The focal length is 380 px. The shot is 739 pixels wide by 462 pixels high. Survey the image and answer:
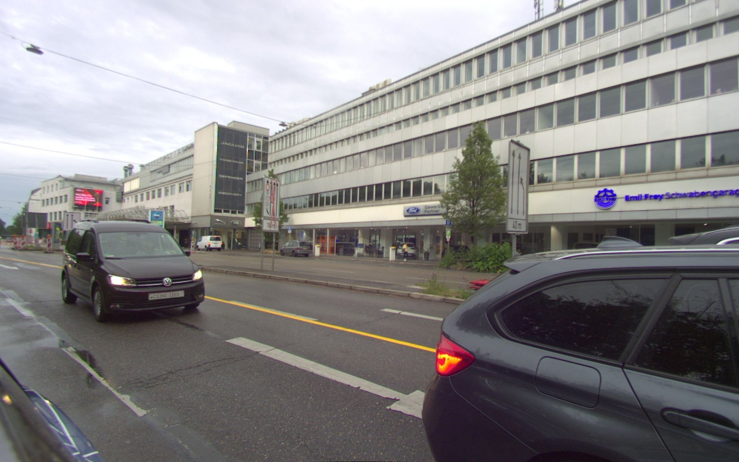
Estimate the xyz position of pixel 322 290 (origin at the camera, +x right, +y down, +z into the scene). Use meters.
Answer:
(-1.16, 1.66, 10.81)

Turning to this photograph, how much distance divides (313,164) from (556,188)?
29251 millimetres

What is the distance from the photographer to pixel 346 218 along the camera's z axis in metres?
41.0

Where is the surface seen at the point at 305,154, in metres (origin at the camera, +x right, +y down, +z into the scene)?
(-8.55, -10.72, 56.03)

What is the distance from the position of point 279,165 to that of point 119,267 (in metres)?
56.7

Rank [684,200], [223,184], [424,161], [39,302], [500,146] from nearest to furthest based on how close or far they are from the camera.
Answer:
[39,302] → [684,200] → [500,146] → [424,161] → [223,184]

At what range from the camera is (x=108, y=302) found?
6.61 meters

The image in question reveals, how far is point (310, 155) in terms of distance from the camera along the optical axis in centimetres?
5510

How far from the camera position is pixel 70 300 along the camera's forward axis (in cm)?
867

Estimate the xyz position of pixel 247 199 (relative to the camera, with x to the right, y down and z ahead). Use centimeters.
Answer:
(-1875, -475, 6170)

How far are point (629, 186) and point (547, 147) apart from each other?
539 cm

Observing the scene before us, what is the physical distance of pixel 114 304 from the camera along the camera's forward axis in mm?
6682

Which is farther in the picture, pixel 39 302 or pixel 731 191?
pixel 731 191

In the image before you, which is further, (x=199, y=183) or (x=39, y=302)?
(x=199, y=183)

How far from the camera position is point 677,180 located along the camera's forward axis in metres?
19.6

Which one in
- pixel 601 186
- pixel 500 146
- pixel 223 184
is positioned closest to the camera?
pixel 601 186

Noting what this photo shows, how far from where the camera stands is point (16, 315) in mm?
7261

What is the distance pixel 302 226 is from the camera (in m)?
47.9

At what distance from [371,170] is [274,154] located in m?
31.1

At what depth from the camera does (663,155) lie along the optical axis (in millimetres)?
22397

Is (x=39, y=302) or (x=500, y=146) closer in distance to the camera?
(x=39, y=302)

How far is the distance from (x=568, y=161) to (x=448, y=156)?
8768 mm

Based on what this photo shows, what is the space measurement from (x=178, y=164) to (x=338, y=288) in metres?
70.0
